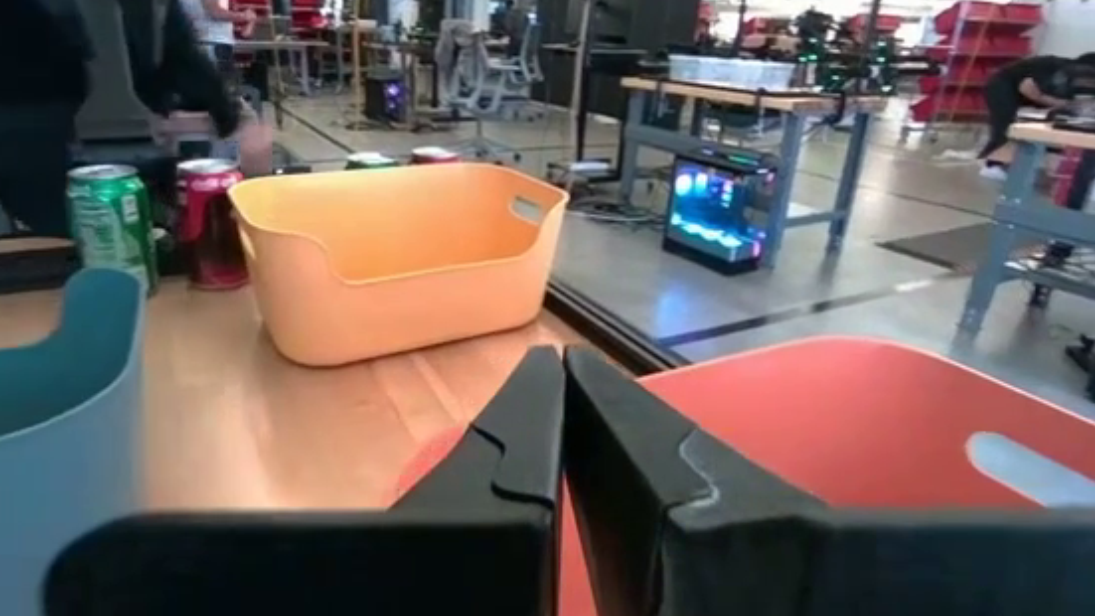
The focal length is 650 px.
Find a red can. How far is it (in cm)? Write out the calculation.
Position in the image: (205, 175)
Edge pixels: (209, 159), (214, 288)
Apparent size = √((214 − 209)² + (288 − 159)²) = 129 px
Real size ≈ 13.1 cm
Distance = focal length × real size ÷ apparent size = 650 × 13.1 ÷ 129 = 66.0 cm
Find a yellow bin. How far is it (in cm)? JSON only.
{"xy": [400, 255], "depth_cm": 65.7}
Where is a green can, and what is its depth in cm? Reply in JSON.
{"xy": [108, 199], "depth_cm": 59.8}
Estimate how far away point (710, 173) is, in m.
3.40
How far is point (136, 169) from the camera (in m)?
0.63
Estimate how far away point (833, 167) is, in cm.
456.8
